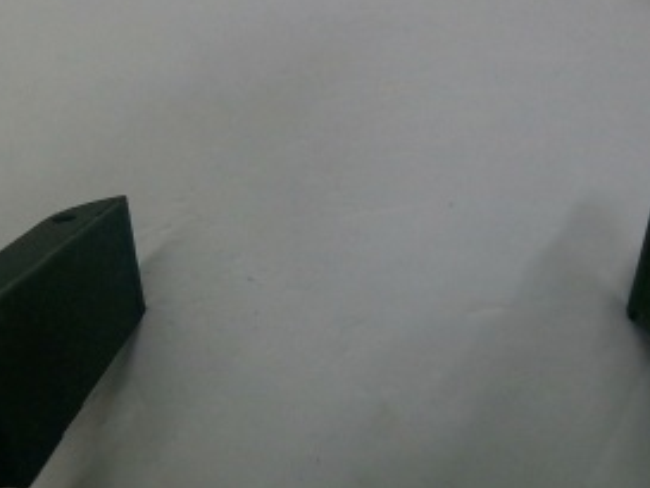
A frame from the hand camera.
What's the camera depth reading for pixel [305, 410] (centimetres)?
approximately 9 cm
Figure out whether pixel [586, 239] or pixel [51, 374] is nearer the camera.
pixel [51, 374]
I need to know: is pixel [94, 155] over 20 cm from the camera?
no
Camera-wise, pixel [394, 460] or pixel [513, 63], which is closer?
pixel [394, 460]
Estimate how far from the lens pixel [179, 163] is. Answer in centimetres.
approximately 11 cm
